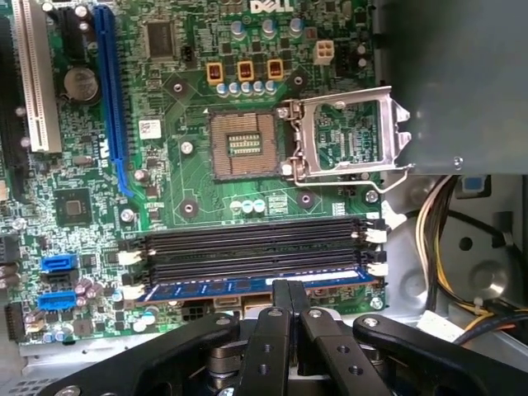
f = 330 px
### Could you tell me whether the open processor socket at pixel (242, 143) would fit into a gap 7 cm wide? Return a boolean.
true

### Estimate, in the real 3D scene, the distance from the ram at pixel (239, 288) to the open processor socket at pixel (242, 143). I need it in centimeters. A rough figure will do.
about 9 cm

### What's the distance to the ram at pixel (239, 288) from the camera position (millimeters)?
about 192 mm

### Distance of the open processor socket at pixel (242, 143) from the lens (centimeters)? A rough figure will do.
about 20 cm

